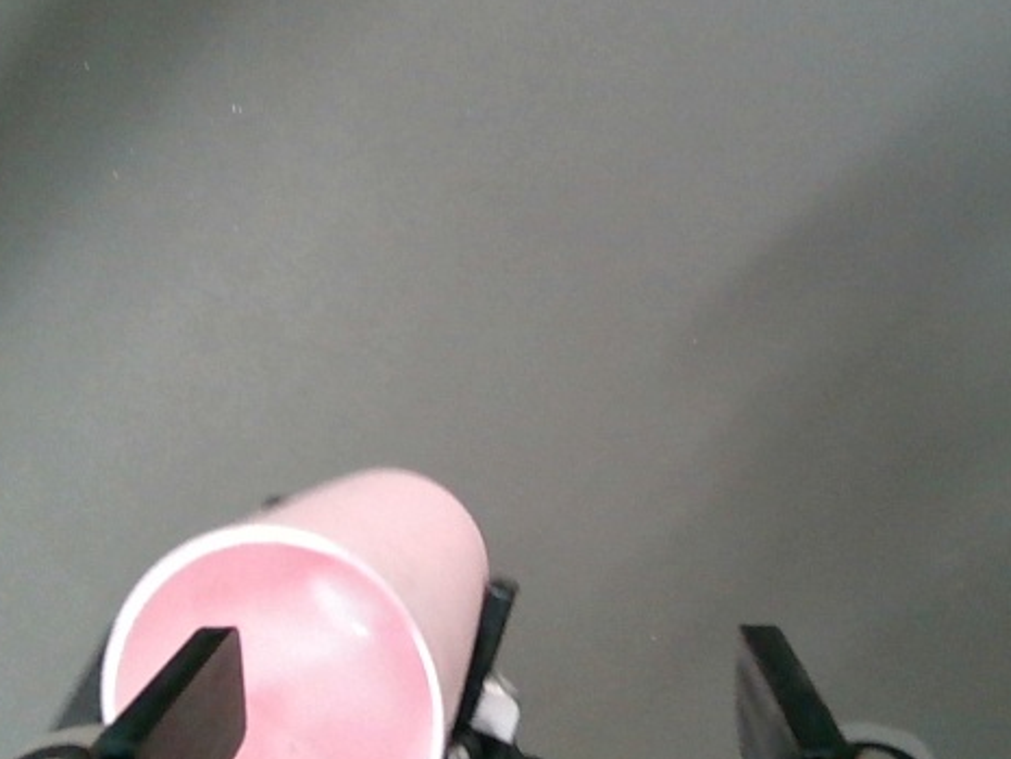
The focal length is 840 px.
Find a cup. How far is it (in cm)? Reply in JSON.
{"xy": [296, 694], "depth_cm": 23.0}
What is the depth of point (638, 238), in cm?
56.9
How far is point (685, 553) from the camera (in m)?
0.623
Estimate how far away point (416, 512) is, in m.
0.232
